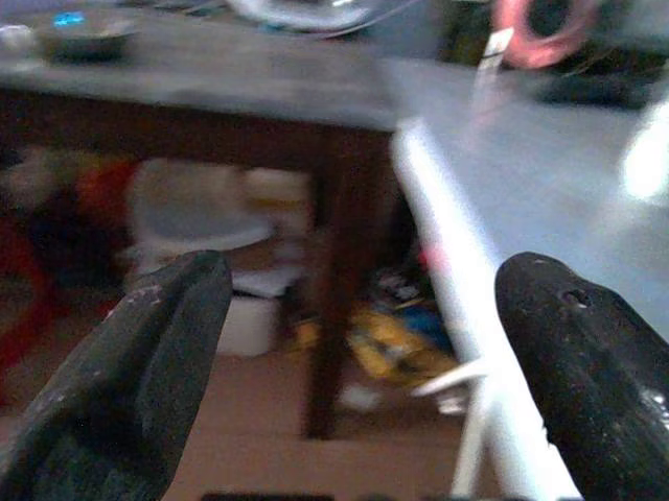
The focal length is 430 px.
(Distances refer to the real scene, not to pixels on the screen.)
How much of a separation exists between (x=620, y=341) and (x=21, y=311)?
1231 mm

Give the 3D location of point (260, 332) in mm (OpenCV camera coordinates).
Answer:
(-172, 185, 945)

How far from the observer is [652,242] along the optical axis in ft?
0.896

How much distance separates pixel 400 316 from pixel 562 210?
59.9cm

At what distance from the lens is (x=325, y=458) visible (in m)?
0.838

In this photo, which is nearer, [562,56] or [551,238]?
[551,238]

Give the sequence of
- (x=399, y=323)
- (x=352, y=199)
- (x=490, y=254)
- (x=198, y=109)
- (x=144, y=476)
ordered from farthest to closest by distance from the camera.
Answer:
(x=399, y=323)
(x=352, y=199)
(x=198, y=109)
(x=490, y=254)
(x=144, y=476)

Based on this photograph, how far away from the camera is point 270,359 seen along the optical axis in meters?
1.000

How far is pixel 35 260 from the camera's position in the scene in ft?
2.943

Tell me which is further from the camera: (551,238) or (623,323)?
(551,238)

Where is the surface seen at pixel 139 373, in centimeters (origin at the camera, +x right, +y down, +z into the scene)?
(-2.8, 1.8, 6.0)

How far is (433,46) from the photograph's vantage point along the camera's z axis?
96.4 cm

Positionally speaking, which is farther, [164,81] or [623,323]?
[164,81]

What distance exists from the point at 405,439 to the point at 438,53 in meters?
0.854

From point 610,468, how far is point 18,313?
1.229m

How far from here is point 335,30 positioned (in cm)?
77.0

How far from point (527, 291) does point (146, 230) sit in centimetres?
91.9

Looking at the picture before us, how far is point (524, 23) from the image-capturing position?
2.166 ft

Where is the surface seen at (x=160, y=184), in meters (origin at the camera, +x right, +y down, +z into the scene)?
(-0.427, -0.156, 1.022)

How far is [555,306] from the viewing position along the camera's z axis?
0.076 meters

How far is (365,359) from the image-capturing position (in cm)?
87.1

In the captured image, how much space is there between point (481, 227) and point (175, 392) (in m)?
0.239

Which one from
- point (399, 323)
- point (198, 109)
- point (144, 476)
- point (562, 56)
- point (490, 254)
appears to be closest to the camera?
point (144, 476)
